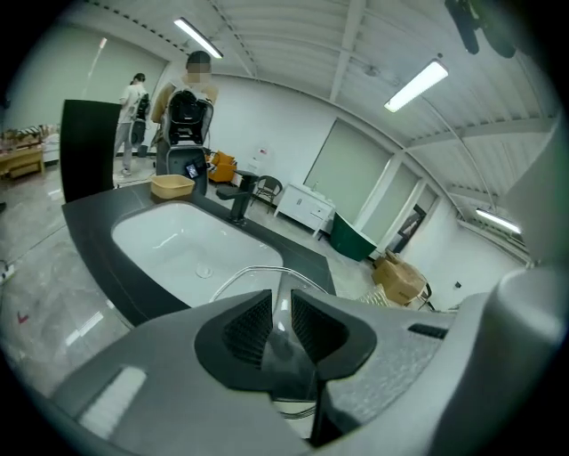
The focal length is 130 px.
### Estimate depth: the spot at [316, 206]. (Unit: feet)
~8.7 feet

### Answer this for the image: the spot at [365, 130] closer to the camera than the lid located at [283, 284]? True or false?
false

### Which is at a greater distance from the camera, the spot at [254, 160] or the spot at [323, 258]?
the spot at [254, 160]

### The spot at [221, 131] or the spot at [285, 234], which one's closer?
the spot at [285, 234]

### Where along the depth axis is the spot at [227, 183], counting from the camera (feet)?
~10.5 feet

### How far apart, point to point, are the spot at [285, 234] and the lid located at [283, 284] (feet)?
~6.8 feet

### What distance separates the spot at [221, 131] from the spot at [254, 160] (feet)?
~4.6 feet

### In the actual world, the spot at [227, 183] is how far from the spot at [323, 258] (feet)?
~10.9 feet

